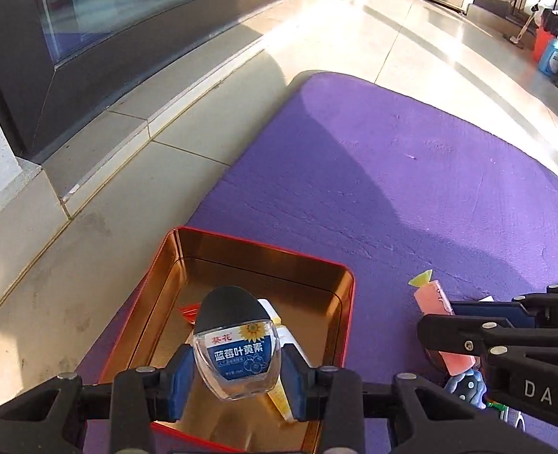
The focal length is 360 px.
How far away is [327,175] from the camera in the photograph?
49.2cm

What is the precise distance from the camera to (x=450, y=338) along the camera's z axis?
0.145m

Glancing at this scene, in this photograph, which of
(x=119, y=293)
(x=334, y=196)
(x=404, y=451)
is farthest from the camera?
(x=334, y=196)

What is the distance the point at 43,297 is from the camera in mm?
348

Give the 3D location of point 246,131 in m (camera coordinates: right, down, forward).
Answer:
(-0.050, -0.157, 0.572)

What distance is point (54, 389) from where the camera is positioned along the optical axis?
0.240 ft

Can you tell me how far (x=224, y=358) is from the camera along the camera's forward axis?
0.463 ft

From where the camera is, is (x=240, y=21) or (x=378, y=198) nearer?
(x=378, y=198)

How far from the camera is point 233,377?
140 millimetres

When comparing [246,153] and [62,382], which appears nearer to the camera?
[62,382]

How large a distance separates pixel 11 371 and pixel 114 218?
0.772ft

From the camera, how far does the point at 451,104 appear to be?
74.6 centimetres

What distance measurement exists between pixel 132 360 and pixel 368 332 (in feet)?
0.772

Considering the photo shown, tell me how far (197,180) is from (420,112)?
460mm

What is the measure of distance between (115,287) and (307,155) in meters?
0.320

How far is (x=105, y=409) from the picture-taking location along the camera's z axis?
8.2cm

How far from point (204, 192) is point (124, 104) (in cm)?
23.7

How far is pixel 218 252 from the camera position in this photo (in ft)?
1.151

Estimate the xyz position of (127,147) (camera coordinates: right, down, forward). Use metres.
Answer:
(-0.221, -0.124, 0.488)

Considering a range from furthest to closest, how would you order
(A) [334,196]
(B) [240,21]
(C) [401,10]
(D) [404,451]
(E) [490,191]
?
(C) [401,10]
(B) [240,21]
(E) [490,191]
(A) [334,196]
(D) [404,451]

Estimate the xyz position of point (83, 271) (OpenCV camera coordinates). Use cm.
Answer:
(-23.2, 4.9, 37.8)

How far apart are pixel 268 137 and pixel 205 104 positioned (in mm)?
169

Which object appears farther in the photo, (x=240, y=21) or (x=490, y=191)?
(x=240, y=21)
